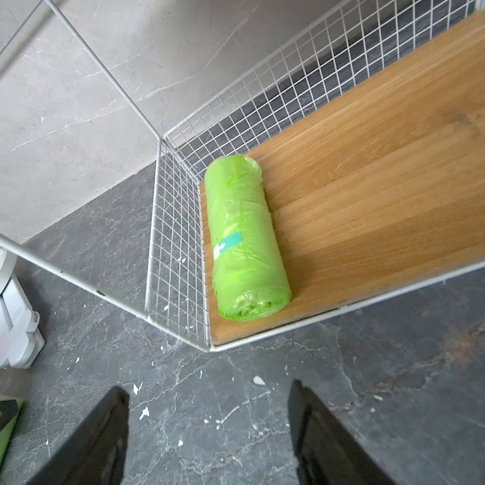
Lateral offset, tool tip to the light green soft plastic roll at (250, 281)? Answer in m. Just the number. Count right as positive.
Answer:
+0.023
sideways offset the wooden board at (458, 162) vs gripper
Answer in m. Just the number. Positive means right.
Answer:
+0.162
vertical offset, wrist-cam image, gripper line to the wooden board at (458, 162)
Answer in m. Just the number. Count down as positive.
Answer:
-0.052
Tool tip moves 0.19 meters along its heading. Still short of the light green soft plastic roll at (250, 281) afterwards?
Answer:
no
